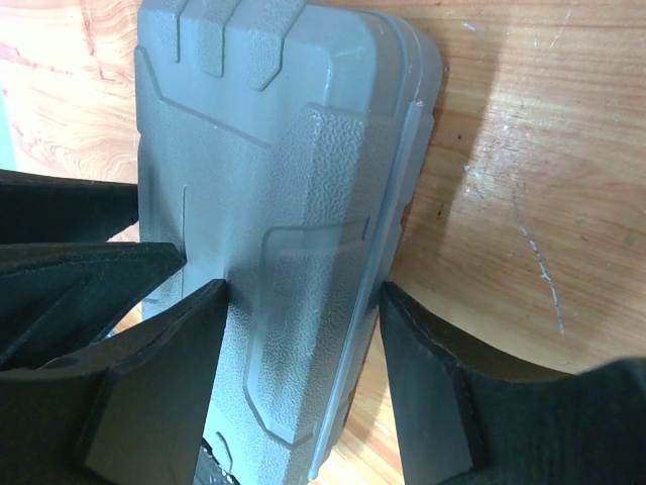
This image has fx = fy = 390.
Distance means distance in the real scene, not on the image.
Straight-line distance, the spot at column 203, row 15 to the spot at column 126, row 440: twelve centimetres.
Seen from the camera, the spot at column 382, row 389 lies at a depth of seventeen centimetres.
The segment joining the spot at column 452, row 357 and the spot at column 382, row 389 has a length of ten centimetres.
